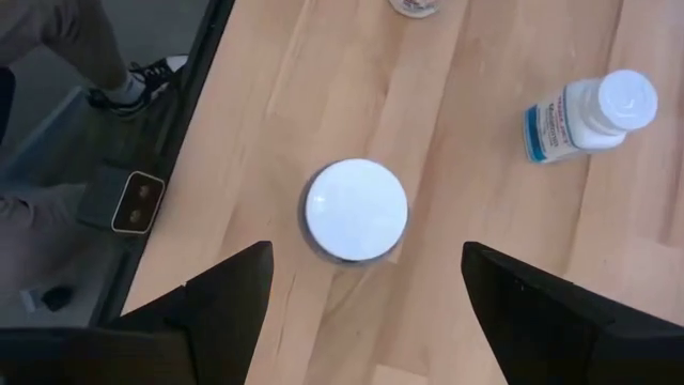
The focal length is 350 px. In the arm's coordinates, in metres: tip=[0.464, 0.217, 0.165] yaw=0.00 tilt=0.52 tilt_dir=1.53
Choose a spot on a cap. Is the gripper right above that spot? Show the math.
Cap: at (627, 95)
Going straight down, the gripper lands at: (359, 252)
Offset right in the picture ≈ 0.171 m
Offset up in the picture ≈ 0.096 m
Picture right, in the arm's axes = (cos(yaw), sin(yaw)) = (cos(0.00), sin(0.00)) = (1.000, 0.000)
Picture up, in the arm's axes = (-sin(yaw), cos(yaw)) = (0.000, 1.000)
Move = offset right · picture right + offset up · picture up = 0.171 · (1.000, 0.000) + 0.096 · (0.000, 1.000) = (0.171, 0.096) m
Target = tip + move = (0.464, 0.217) + (0.171, 0.096) = (0.635, 0.313) m
Length of the move = √(0.171² + 0.096²) = 0.196 m
Lined up (within 0.02 m)? 0.196 ≥ 0.02, so no
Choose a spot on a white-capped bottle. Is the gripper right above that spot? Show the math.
White-capped bottle: at (580, 123)
Going straight down, the gripper lands at: (359, 252)
Offset right in the picture ≈ 0.155 m
Offset up in the picture ≈ 0.086 m
Picture right, in the arm's axes = (cos(yaw), sin(yaw)) = (cos(0.00), sin(0.00)) = (1.000, 0.000)
Picture up, in the arm's axes = (-sin(yaw), cos(yaw)) = (0.000, 1.000)
Move = offset right · picture right + offset up · picture up = 0.155 · (1.000, 0.000) + 0.086 · (0.000, 1.000) = (0.155, 0.086) m
Target = tip + move = (0.464, 0.217) + (0.155, 0.086) = (0.619, 0.303) m
Length of the move = √(0.155² + 0.086²) = 0.177 m
Lined up (within 0.02 m)? 0.177 ≥ 0.02, so no
